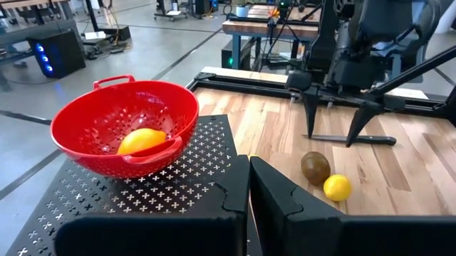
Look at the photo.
**Question:** If you swept your eyes down from the top edge of the picture, which of the red colander or the brown fruit seen at (x=315, y=167) would you come to first?
**Answer:** the red colander

**Question:** If the photo were cut along a vertical line running between the brown fruit seen at (x=315, y=167) and the red colander, which piece would hold the red colander, the left or right one?
**Answer:** left

**Question:** To widen the gap between the yellow fruit seen at (x=336, y=185) and the red colander by nudging only the red colander, which side of the red colander do you touch, right or left, in the camera's view?
**Answer:** right

**Question:** If the photo were rotated 90 degrees clockwise, which would be further left: the yellow fruit seen at (x=336, y=185) or the red colander?
**Answer:** the yellow fruit

